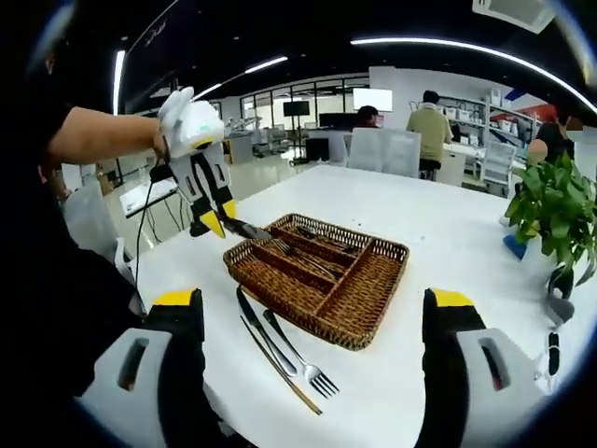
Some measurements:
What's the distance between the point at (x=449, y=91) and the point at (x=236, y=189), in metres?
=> 5.30 m.
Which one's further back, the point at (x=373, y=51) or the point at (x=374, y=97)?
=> The point at (x=373, y=51).
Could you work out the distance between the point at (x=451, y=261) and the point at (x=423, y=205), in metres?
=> 0.33 m.
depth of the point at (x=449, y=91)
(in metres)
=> 3.23 m.
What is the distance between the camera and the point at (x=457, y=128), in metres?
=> 3.52 m.
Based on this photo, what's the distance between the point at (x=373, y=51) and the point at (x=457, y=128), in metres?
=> 2.72 m.
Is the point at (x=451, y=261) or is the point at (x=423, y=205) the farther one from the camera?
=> The point at (x=423, y=205).
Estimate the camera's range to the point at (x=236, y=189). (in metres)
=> 3.45 m.
